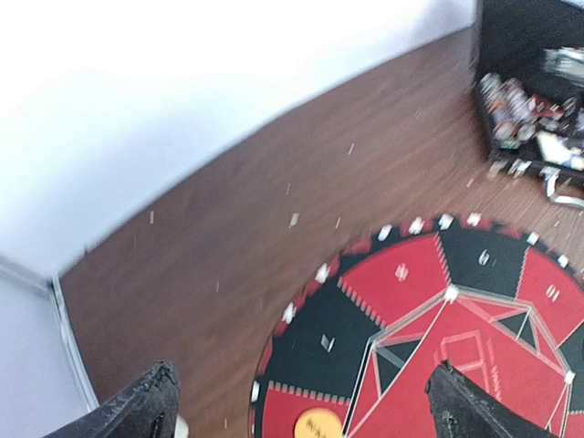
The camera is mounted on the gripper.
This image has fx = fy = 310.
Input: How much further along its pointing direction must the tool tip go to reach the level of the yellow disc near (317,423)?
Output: 0.10 metres
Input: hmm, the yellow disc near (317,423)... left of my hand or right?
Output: Right
